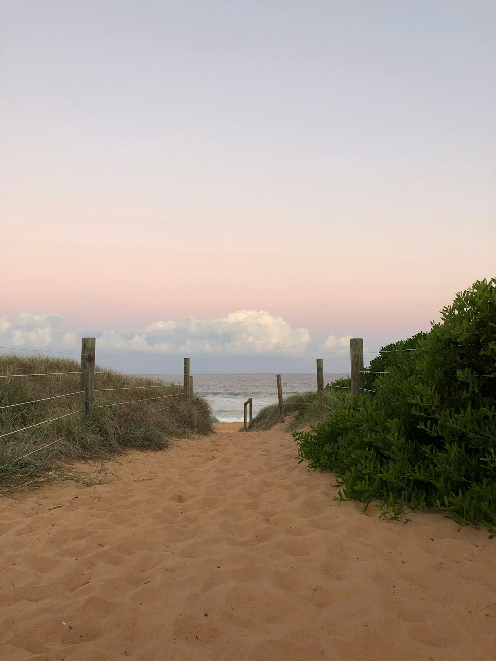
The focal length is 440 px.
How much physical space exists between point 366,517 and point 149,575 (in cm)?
188

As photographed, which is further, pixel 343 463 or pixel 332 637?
pixel 343 463

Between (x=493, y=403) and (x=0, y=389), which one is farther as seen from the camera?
(x=0, y=389)

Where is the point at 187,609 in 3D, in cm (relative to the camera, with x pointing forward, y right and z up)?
(260, -36, -166)

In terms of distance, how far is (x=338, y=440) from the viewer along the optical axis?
5.29 meters

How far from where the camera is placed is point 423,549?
10.4 feet

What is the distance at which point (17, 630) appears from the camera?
2508 millimetres

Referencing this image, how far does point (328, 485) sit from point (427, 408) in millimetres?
1526

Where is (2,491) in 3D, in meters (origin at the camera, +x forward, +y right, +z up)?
(4.88, -2.74, -1.80)

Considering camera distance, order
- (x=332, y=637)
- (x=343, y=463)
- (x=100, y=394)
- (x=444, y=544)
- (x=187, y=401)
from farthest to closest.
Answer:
(x=187, y=401), (x=100, y=394), (x=343, y=463), (x=444, y=544), (x=332, y=637)

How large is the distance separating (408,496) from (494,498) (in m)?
0.78

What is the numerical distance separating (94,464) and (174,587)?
13.2 feet

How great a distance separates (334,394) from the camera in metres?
9.34

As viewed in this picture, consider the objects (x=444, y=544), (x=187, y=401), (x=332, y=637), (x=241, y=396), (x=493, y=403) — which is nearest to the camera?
(x=332, y=637)

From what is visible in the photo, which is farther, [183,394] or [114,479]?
[183,394]

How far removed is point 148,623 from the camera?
251 cm

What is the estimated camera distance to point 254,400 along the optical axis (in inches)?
1619

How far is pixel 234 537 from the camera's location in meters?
3.71

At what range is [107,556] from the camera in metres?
3.39

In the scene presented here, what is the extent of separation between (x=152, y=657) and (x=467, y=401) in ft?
10.2

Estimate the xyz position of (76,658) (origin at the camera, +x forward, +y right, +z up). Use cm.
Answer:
(227, -89, -170)

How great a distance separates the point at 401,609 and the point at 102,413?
20.6 ft

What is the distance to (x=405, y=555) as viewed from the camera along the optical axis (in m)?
3.12
